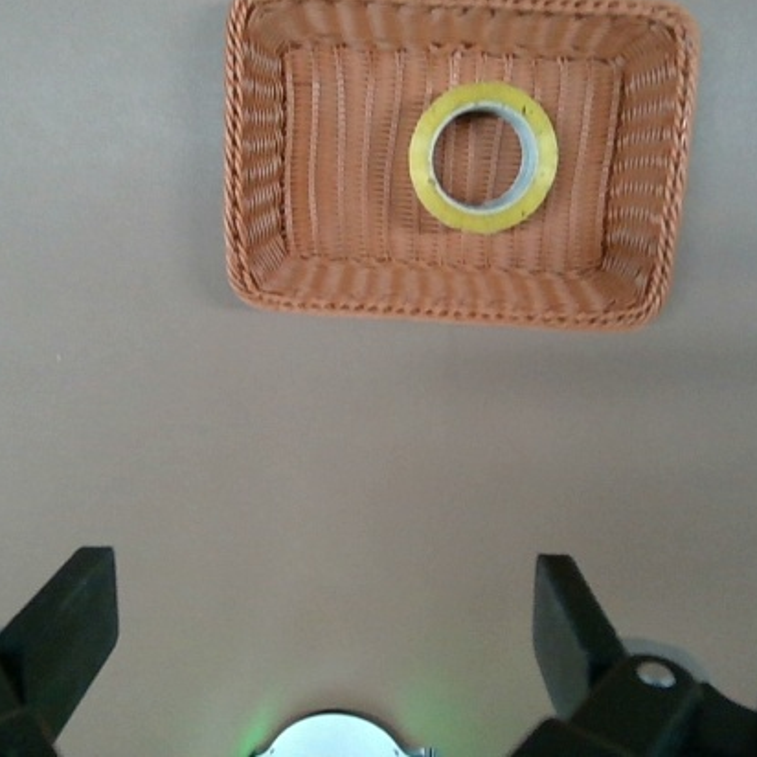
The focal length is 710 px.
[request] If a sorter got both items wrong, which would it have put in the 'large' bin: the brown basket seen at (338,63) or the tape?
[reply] The tape.
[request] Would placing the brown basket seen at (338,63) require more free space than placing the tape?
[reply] Yes.
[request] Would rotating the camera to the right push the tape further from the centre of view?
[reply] No.
